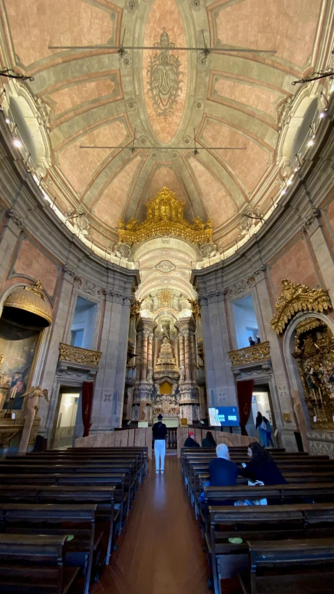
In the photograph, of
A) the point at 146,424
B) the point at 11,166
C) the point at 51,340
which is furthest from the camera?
the point at 146,424

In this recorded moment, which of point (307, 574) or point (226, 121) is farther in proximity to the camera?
point (226, 121)

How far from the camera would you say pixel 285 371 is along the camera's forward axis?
28.5 feet

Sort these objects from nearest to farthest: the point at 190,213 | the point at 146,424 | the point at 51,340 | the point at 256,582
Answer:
the point at 256,582
the point at 51,340
the point at 146,424
the point at 190,213

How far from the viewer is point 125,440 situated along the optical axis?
9.20m

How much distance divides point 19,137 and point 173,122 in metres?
7.94

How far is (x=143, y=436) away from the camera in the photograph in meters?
9.30

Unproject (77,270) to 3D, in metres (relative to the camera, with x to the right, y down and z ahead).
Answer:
(-4.10, -1.22, 11.36)

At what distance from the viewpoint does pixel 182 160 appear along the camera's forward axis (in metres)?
14.6

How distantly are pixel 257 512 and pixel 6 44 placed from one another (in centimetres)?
1293

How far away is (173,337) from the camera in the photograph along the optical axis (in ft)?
85.6

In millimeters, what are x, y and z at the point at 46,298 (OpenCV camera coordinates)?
(-4461, 39, 9211)

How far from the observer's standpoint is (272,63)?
9641 millimetres

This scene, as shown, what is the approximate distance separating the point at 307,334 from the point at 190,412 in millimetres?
15947

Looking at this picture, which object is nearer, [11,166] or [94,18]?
[11,166]

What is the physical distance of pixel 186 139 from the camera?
45.1 ft

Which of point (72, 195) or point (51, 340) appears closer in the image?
point (51, 340)

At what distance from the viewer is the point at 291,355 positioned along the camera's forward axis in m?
8.52

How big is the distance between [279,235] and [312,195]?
6.67ft

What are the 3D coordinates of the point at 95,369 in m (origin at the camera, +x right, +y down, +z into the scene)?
(-3.02, 3.07, 10.59)

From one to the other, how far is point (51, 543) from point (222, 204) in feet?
50.4

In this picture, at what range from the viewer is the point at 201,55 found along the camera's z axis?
1100 centimetres

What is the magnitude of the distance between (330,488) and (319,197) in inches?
300
